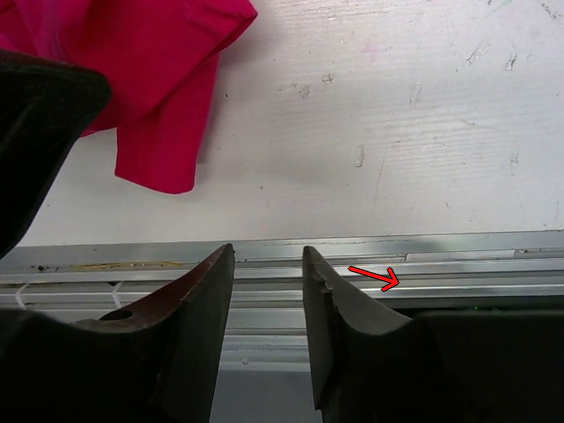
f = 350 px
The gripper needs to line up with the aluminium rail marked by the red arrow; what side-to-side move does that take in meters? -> Right by 0.093 metres.
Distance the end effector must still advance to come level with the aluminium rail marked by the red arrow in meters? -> 0.046 metres.
